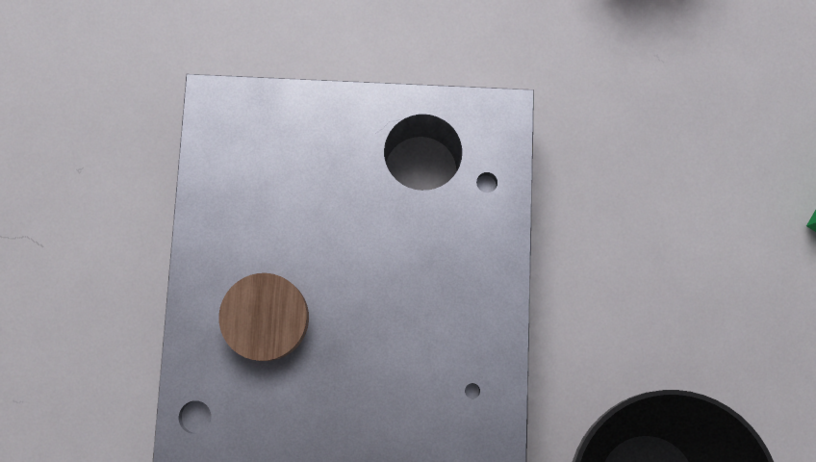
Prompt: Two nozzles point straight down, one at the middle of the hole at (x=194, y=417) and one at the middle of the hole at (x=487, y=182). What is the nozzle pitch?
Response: 0.151 m

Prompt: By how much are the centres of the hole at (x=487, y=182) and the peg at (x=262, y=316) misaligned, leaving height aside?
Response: 0.106 m

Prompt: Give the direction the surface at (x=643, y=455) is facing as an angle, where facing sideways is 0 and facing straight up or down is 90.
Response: 90°

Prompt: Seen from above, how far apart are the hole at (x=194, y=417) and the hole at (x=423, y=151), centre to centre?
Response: 0.141 m

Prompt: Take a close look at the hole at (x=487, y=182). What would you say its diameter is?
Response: 0.009 m

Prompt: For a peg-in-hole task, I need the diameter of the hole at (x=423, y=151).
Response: 0.033 m

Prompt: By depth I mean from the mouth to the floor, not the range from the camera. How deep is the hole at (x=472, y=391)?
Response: 0.005 m

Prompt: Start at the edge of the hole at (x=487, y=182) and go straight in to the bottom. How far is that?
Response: 0.006 m

